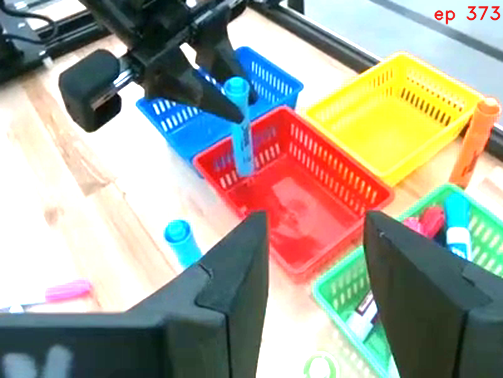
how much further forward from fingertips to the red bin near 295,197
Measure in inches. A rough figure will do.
11 inches
